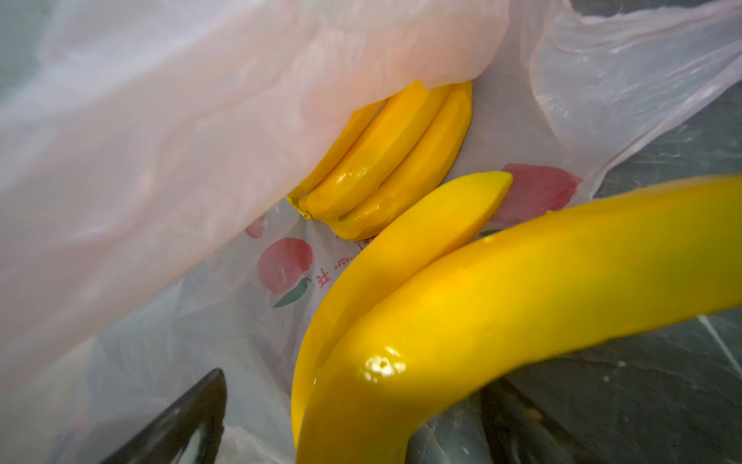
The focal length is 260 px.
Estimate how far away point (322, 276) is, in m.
0.234
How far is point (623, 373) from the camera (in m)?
0.122
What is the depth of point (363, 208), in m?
0.184
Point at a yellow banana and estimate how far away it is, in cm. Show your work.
Position in the image: (400, 123)
Opposite edges: (361, 134), (398, 165)
Apparent size = √((398 - 361)² + (165 - 134)²) = 48 px
Actual size ≈ 3.0 cm
Distance = focal length · actual size / apparent size = 260 · 3.0 / 48 = 16.2 cm
